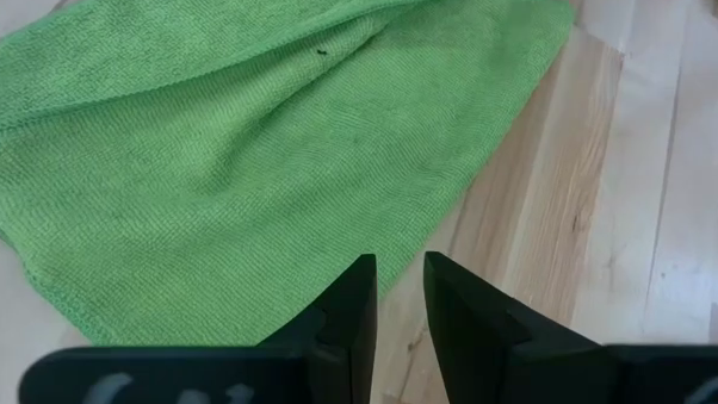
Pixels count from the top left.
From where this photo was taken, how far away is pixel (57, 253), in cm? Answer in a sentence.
Seen from the camera, pixel (57, 253) lies at a depth of 16.3 cm.
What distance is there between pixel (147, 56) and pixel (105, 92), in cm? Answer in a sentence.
As the crow flies, pixel (147, 56) to pixel (105, 92) is 2.7 cm.
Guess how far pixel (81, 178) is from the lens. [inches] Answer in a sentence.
Pixel (81, 178) lies at roughly 6.8 in from the camera.
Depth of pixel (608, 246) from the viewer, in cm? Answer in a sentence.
Pixel (608, 246) has a depth from the camera of 22.1 cm.
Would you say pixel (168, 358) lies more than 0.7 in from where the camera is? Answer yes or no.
yes
